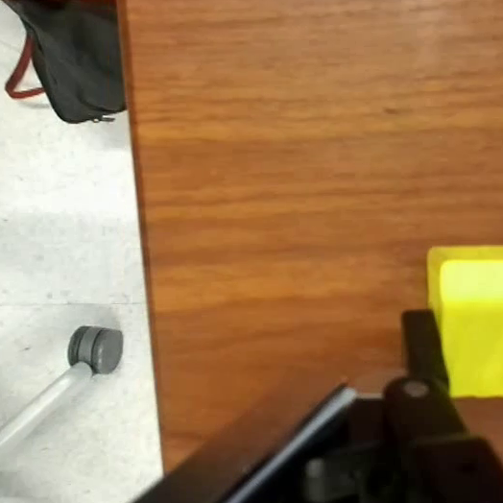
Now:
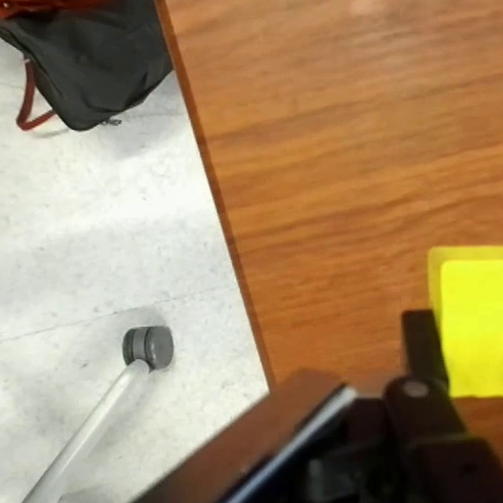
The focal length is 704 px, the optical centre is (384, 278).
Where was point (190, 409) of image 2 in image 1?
[127, 416]
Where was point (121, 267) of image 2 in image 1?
[85, 258]
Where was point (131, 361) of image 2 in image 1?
[74, 362]
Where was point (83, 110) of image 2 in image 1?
[76, 104]
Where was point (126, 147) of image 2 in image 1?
[116, 138]
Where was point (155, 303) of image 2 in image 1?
[113, 304]
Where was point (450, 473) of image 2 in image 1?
on the gripper
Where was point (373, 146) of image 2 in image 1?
hidden
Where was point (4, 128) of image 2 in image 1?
out of view
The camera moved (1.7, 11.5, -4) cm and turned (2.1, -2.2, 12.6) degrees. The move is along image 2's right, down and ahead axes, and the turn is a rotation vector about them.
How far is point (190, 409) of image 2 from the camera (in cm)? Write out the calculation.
In image 1: (127, 416)
Lens distortion: small
With the camera's turn undone = (127, 416) rotated by (-2.1, 2.2, -12.6) degrees = (194, 491)
Disparity in y = 491 - 409 = 82 px
Pixels from centre = 491 - 278 = 213 px
Depth = (focal length * move down - pixels from centre * move ahead) / disparity = (704 * 11.5 - 213 * (-4)) / 82 = (8096 - (-852)) / 82 = 8948 / 82 = 109.1 cm
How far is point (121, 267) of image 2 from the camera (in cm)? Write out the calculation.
In image 1: (85, 258)
Lens distortion: small
With the camera's turn undone = (85, 258) rotated by (-2.1, 2.2, -12.6) degrees = (121, 346)
Disparity in y = 346 - 267 = 79 px
Pixels from centre = 346 - 278 = 68 px
Depth = (focal length * move down - pixels from centre * move ahead) / disparity = (704 * 11.5 - 68 * (-4)) / 79 = (8096 - (-272)) / 79 = 8368 / 79 = 105.9 cm
